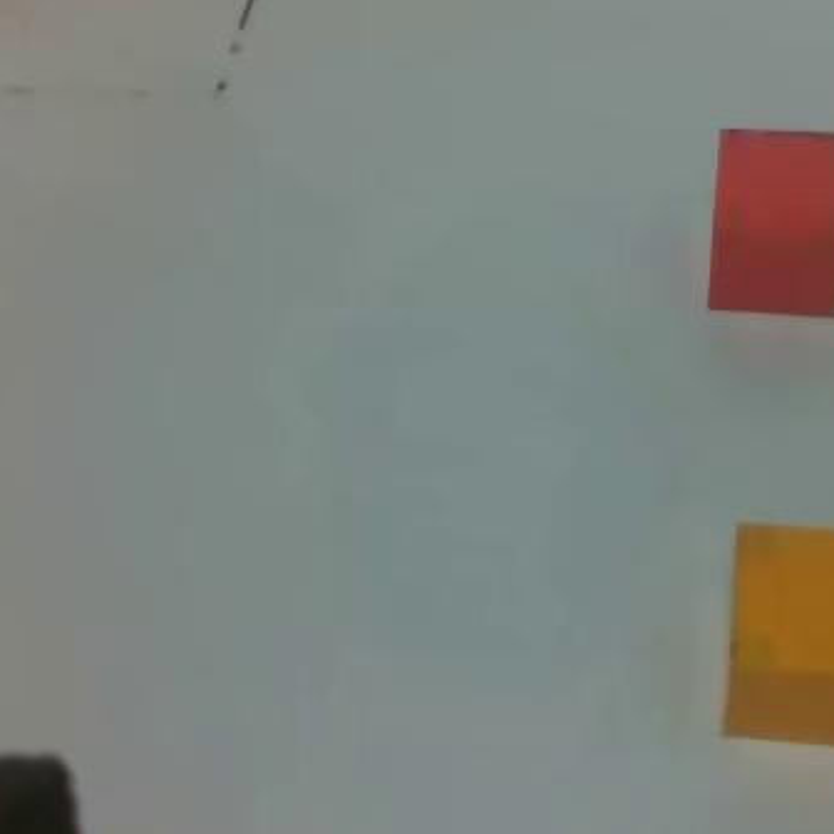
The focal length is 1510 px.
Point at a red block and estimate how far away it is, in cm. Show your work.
Location: (785, 184)
Endpoints: (777, 311), (789, 133)
Apparent size = √((789 − 777)² + (311 − 133)²) = 178 px
Real size ≈ 5.3 cm
Distance from the camera = focal length × real size ÷ apparent size = 1510 × 5.3 ÷ 178 = 45.0 cm
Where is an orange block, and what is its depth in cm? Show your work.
Location: (817, 639)
Endpoints: (811, 743), (825, 530)
Apparent size = √((825 − 811)² + (743 − 530)²) = 213 px
Real size ≈ 5.2 cm
Distance from the camera = focal length × real size ÷ apparent size = 1510 × 5.2 ÷ 213 = 36.9 cm
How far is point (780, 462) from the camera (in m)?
0.432
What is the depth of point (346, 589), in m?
0.405
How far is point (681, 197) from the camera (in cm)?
50.0
